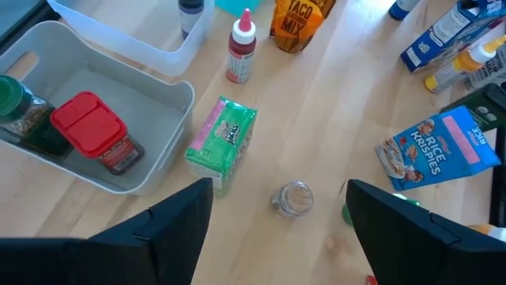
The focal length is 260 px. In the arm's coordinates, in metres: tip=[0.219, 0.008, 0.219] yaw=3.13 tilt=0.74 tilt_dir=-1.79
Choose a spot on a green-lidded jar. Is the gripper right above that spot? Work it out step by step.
Green-lidded jar: at (25, 109)
Where the gripper would land: (230, 226)
Offset right in the picture ~ -0.198 m
Offset up in the picture ~ 0.090 m
Picture right, in the arm's axes = (cos(yaw), sin(yaw)) = (cos(3.13), sin(3.13)) = (-1.000, 0.012)
Picture up, in the arm's axes = (-sin(yaw), cos(yaw)) = (-0.012, -1.000)
Move = offset right * picture right + offset up * picture up = -0.198 * (-1.000, 0.012) + 0.090 * (-0.012, -1.000) = (0.197, -0.092) m
Goal = tip + move = (0.219, 0.008) + (0.197, -0.092) = (0.416, -0.084) m
Length of the move = sqrt(0.197**2 + (-0.092)**2) = 0.217 m
Lined up (within 0.02 m)? 0.217 >= 0.02, so no
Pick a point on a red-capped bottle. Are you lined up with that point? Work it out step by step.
Red-capped bottle: at (241, 39)
Where the gripper would land: (230, 226)
Offset right in the picture ~ -0.003 m
Offset up in the picture ~ 0.206 m
Picture right, in the arm's axes = (cos(yaw), sin(yaw)) = (cos(3.13), sin(3.13)) = (-1.000, 0.012)
Picture up, in the arm's axes = (-sin(yaw), cos(yaw)) = (-0.012, -1.000)
Move = offset right * picture right + offset up * picture up = -0.003 * (-1.000, 0.012) + 0.206 * (-0.012, -1.000) = (0.001, -0.206) m
Goal = tip + move = (0.219, 0.008) + (0.001, -0.206) = (0.220, -0.198) m
Length of the move = sqrt(0.001**2 + (-0.206)**2) = 0.206 m
Lined up (within 0.02 m)? 0.206 >= 0.02, so no
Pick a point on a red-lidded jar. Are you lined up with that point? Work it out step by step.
Red-lidded jar: at (92, 127)
Where the gripper would land: (230, 226)
Offset right in the picture ~ -0.146 m
Offset up in the picture ~ 0.083 m
Picture right, in the arm's axes = (cos(yaw), sin(yaw)) = (cos(3.13), sin(3.13)) = (-1.000, 0.012)
Picture up, in the arm's axes = (-sin(yaw), cos(yaw)) = (-0.012, -1.000)
Move = offset right * picture right + offset up * picture up = -0.146 * (-1.000, 0.012) + 0.083 * (-0.012, -1.000) = (0.145, -0.085) m
Goal = tip + move = (0.219, 0.008) + (0.145, -0.085) = (0.364, -0.077) m
Length of the move = sqrt(0.145**2 + (-0.085)**2) = 0.168 m
Lined up (within 0.02 m)? 0.168 >= 0.02, so no
